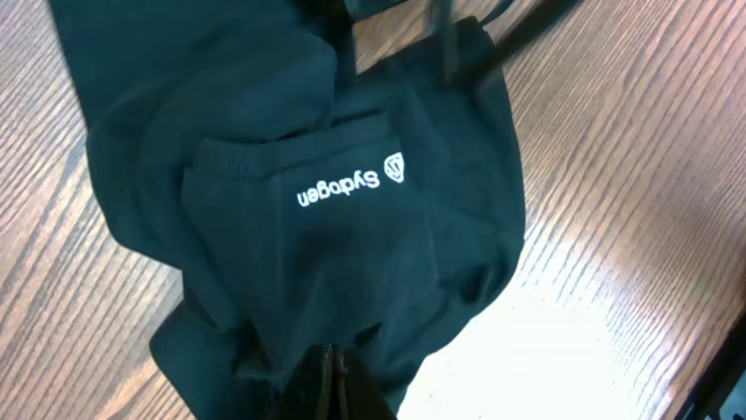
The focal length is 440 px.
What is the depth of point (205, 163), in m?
0.25
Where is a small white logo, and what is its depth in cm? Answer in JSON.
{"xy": [393, 174], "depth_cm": 27.5}
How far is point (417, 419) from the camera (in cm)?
32.7
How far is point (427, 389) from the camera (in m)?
0.33
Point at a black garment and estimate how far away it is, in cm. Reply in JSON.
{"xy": [359, 267], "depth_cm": 26.4}
